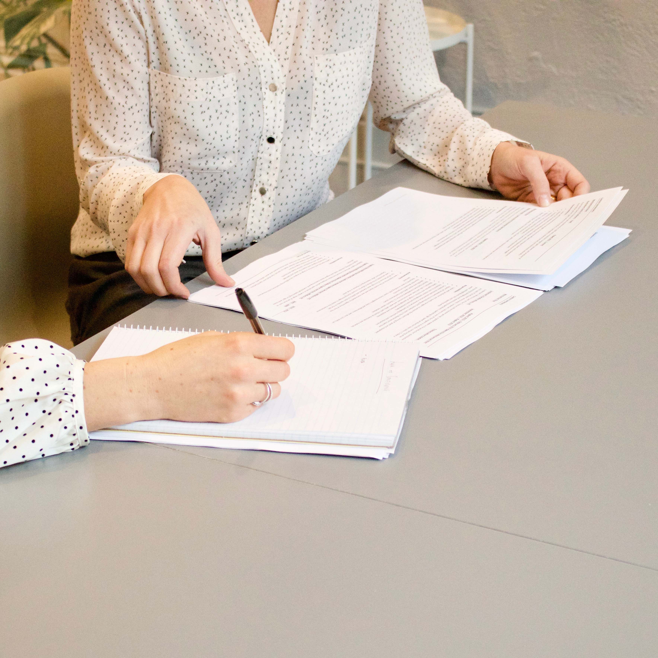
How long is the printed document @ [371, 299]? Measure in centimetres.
27.9 cm
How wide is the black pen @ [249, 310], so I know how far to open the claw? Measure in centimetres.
0.9 cm
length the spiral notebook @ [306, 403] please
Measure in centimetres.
22.0 cm
